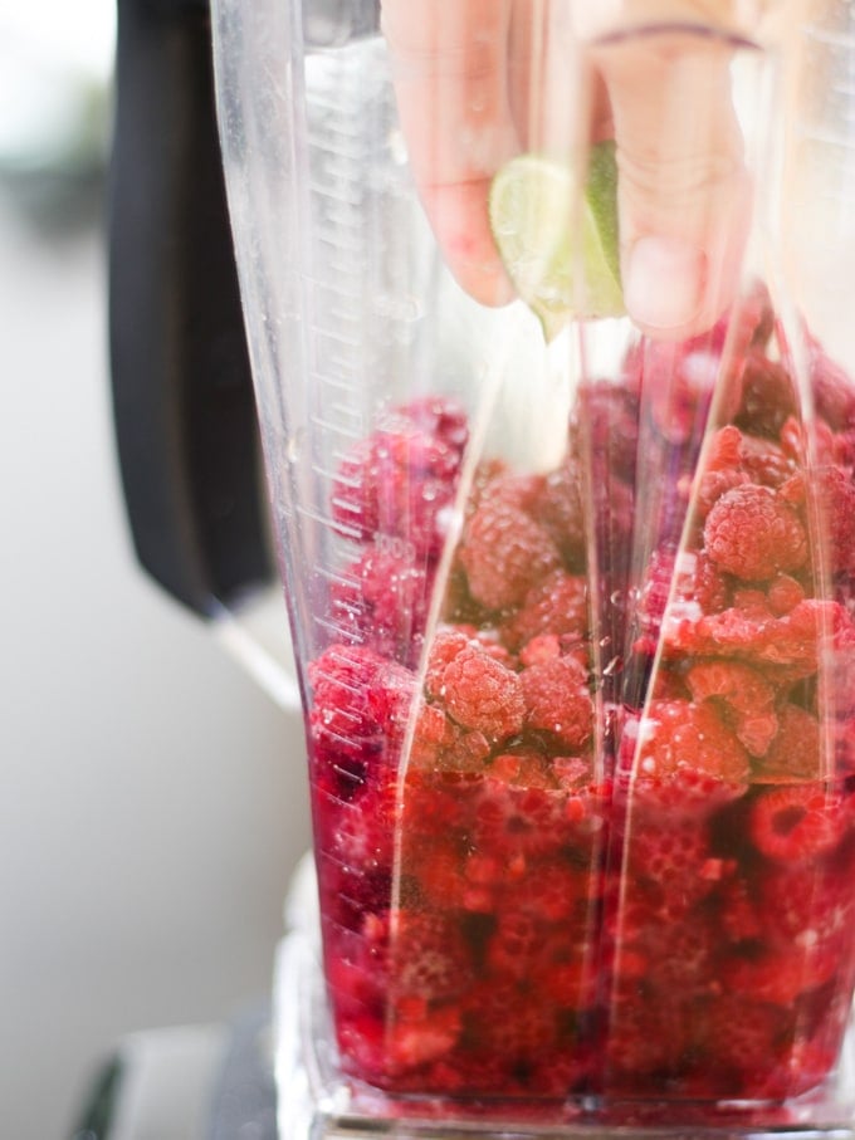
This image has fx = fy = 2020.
Tell me how far into the scene the lime wedge sits, measured from the camera. I need it in mm. Answer: 320 millimeters
what depth is the frozen raspberry at (356, 713) at
I need it in mm. Answer: 343 millimeters
What's the distance to the red berry at (682, 758) from the camera position, in mm? Answer: 334 millimeters
Who's closer to the camera, the point at (581, 284) or the point at (204, 353)? Answer: the point at (581, 284)
Guess how far the point at (399, 910) is from the lens. I need it in mm. Answer: 352 millimeters
How far back from the lens is the point at (492, 476), in mm? Answer: 339 millimeters
